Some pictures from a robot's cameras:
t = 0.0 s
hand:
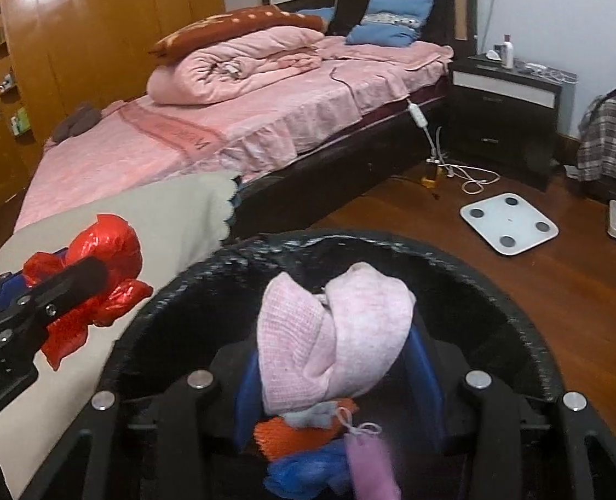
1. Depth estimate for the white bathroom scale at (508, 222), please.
Somewhere near 0.999m.
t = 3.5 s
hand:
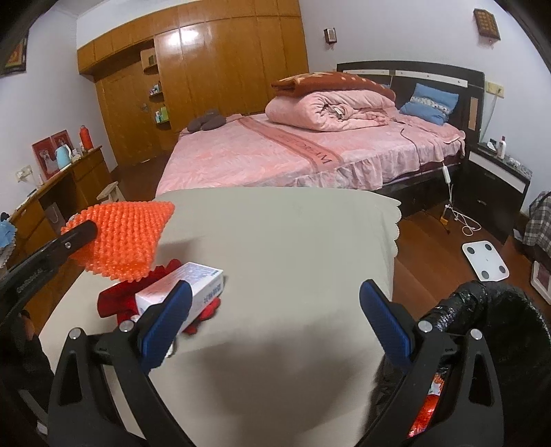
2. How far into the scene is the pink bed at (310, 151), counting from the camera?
I'd estimate 0.811m.
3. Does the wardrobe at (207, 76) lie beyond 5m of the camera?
No.
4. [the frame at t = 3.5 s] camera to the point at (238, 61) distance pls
2.363m or so.
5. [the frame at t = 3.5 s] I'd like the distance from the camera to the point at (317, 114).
The camera is 0.953m from the point at (317, 114).
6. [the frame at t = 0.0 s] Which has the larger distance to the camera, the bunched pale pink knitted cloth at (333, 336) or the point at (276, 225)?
the point at (276, 225)
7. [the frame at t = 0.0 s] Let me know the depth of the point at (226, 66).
Approximately 1.109m.
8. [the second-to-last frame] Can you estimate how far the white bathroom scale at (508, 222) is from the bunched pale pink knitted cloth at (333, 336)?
My estimate is 1.131m.
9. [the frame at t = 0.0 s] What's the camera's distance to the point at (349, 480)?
Close to 0.257m.
